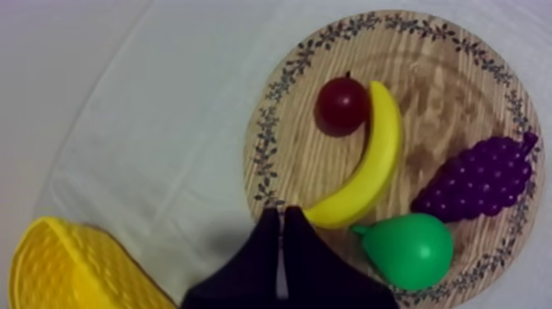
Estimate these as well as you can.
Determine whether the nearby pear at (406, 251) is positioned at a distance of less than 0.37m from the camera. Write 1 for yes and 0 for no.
1
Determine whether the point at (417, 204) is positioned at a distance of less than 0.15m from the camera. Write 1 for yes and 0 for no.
0
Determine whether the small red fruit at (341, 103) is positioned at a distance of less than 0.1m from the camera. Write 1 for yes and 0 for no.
0
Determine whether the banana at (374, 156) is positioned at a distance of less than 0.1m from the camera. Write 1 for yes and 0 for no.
0
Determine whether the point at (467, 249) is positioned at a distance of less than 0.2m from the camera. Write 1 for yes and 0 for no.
0
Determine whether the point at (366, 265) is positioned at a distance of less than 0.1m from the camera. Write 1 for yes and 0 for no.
0
